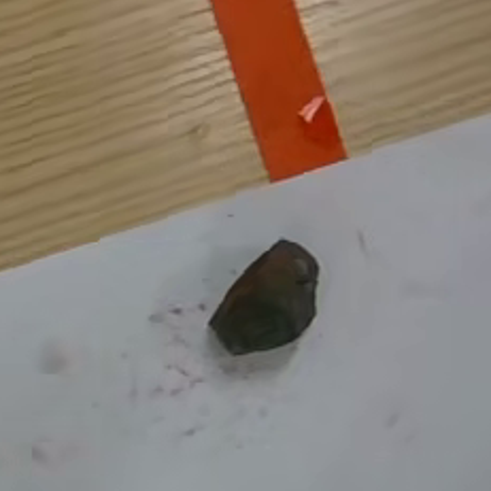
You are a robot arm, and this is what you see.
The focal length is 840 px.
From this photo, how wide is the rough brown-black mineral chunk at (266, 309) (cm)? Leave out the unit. 2.0
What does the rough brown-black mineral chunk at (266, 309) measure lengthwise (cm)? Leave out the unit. 2.9
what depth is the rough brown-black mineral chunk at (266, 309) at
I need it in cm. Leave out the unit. 18.5
